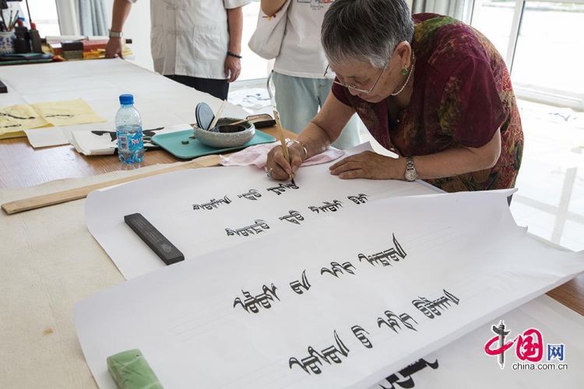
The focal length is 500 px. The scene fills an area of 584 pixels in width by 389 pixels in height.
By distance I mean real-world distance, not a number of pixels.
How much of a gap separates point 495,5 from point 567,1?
825 millimetres

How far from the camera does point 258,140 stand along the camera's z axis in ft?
4.71

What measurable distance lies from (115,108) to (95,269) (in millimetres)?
1107

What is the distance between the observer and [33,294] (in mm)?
740

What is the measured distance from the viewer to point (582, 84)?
16.6ft

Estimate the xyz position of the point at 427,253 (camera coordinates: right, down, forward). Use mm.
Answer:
(218, 94, 806)

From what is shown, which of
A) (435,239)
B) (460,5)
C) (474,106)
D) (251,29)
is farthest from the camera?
(251,29)

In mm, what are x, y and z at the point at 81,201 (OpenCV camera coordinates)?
(-436, 15, 1040)

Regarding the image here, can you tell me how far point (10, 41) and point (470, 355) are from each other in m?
2.89

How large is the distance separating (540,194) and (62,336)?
2.99 m

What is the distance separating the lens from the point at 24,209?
99 centimetres

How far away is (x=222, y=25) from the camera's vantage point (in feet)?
8.13

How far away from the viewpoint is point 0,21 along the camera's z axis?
9.29ft

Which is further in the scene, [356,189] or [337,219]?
[356,189]

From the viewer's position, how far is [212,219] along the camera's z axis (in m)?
0.95

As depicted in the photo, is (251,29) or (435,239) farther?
(251,29)

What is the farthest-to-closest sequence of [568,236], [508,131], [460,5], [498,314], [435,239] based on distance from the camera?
1. [460,5]
2. [568,236]
3. [508,131]
4. [435,239]
5. [498,314]

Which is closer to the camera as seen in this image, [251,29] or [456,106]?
[456,106]

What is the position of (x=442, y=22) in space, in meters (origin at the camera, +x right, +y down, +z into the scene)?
(0.34, -0.38, 1.12)

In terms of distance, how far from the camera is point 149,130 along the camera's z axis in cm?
153

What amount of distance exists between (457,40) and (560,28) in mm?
5410

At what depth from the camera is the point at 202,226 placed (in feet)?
3.03

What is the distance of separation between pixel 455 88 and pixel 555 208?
2177 mm
